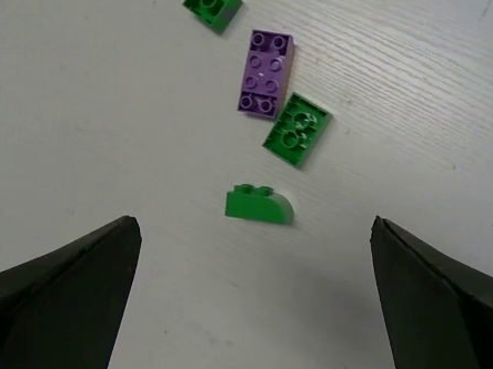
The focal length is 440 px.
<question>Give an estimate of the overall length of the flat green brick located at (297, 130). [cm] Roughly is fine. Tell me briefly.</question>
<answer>Around 5 centimetres, longest side.</answer>
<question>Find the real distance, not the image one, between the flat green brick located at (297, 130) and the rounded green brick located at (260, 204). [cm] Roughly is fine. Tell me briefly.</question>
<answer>6 centimetres or so.</answer>
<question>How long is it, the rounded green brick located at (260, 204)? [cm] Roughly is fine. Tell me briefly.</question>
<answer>About 5 centimetres.</answer>
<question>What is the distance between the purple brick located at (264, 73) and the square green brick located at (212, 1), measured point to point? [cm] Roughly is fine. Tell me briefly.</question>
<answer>Just about 8 centimetres.</answer>
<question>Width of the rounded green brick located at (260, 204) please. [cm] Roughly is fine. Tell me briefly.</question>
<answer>3 centimetres or so.</answer>
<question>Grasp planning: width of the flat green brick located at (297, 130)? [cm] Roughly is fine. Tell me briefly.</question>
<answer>Around 3 centimetres, I'd say.</answer>
